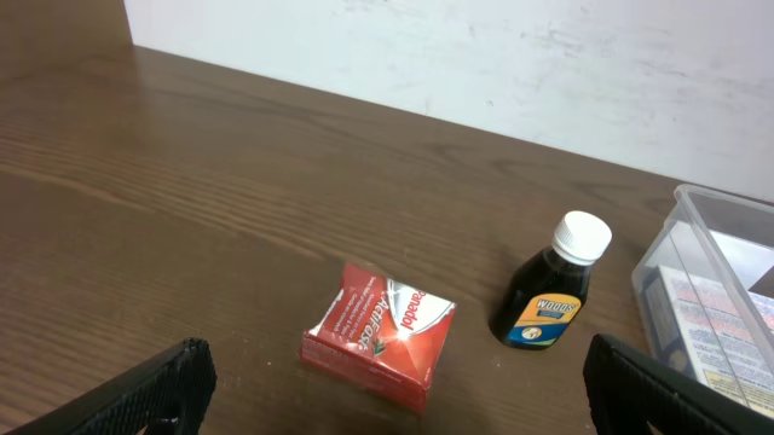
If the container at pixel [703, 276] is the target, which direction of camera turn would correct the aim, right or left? right
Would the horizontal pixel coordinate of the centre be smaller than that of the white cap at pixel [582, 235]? yes
